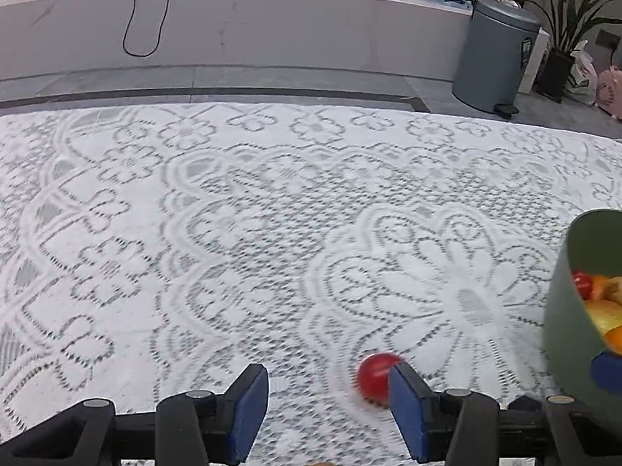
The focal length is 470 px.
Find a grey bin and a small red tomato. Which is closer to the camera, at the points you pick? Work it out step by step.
Grey bin: pixel (501, 31), depth ≈ 143.3 cm
Small red tomato: pixel (372, 377), depth ≈ 27.0 cm
Depths: 27.0 < 143.3
Closer: small red tomato
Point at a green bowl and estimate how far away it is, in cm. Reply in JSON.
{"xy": [612, 243], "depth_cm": 34.4}
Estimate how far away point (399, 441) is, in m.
0.26
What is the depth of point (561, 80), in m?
1.87
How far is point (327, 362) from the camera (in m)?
0.30
